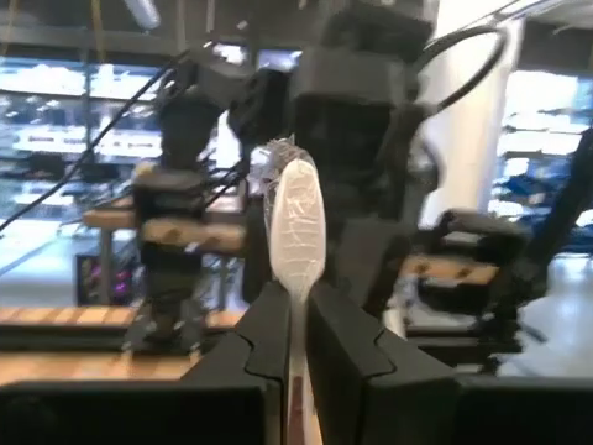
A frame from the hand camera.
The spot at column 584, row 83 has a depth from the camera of 474.9 centimetres.
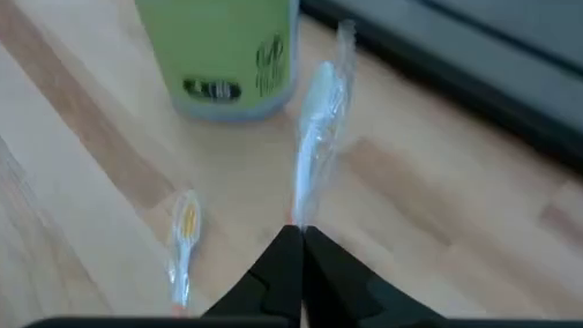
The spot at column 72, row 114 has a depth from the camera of 28.9 centimetres.
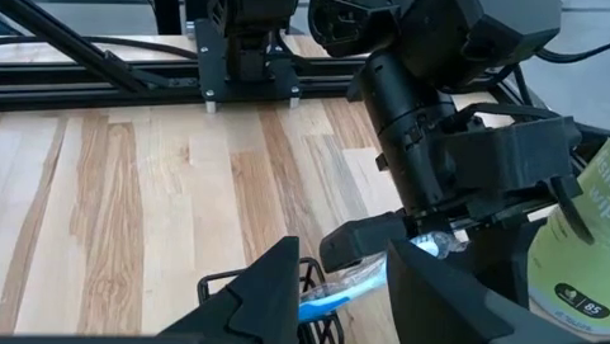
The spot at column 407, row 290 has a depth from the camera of 8.5 centimetres.
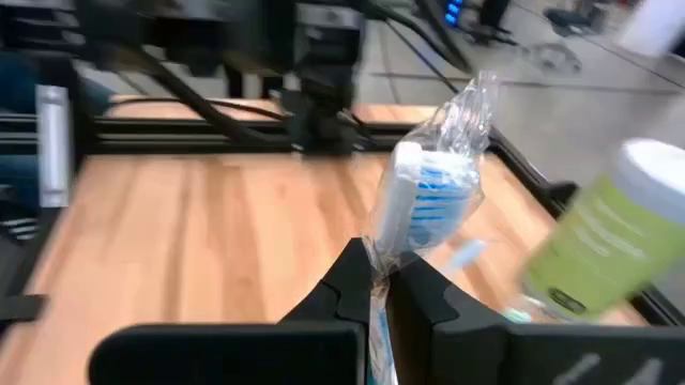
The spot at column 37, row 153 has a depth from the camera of 48.3 centimetres.
